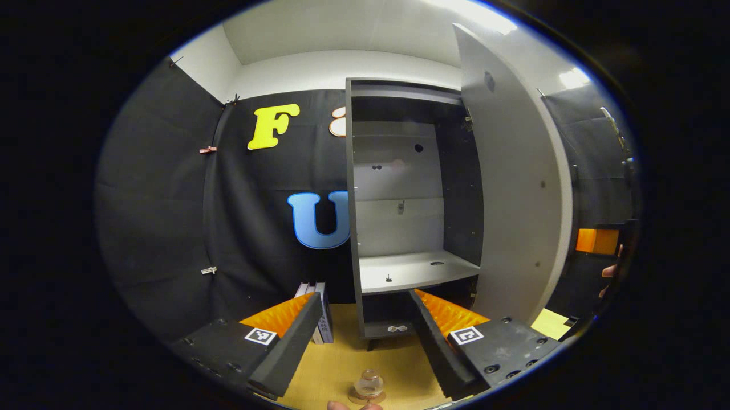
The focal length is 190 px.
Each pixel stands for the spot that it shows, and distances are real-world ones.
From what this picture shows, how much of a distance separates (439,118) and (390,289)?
70.0cm

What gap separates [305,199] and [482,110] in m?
0.807

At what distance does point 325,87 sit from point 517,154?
3.483ft

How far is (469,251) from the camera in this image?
1.699ft

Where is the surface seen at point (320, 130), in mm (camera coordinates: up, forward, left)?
(455, 843, 248)

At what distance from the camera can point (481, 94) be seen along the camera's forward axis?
0.335 metres

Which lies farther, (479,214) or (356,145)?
(356,145)

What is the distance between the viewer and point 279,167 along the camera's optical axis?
0.807m

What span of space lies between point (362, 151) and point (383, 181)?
15.8cm

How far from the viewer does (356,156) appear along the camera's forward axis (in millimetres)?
686

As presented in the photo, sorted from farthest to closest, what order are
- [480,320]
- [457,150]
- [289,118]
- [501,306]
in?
1. [289,118]
2. [457,150]
3. [501,306]
4. [480,320]

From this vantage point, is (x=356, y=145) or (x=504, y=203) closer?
(x=504, y=203)

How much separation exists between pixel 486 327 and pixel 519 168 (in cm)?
38.0

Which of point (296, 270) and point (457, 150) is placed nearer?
point (457, 150)

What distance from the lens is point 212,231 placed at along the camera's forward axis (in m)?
0.718

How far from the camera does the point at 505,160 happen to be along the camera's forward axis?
0.329 m

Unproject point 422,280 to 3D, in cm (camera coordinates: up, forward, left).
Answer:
(-21.9, 44.6, -14.3)

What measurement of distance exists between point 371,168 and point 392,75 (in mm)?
879

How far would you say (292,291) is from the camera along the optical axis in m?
0.828

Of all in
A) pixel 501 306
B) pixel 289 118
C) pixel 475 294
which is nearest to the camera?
pixel 501 306

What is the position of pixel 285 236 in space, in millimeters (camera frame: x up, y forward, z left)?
(-155, 824, 404)

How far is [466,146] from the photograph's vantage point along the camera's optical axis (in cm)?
49.8

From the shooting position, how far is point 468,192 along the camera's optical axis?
20.58 inches
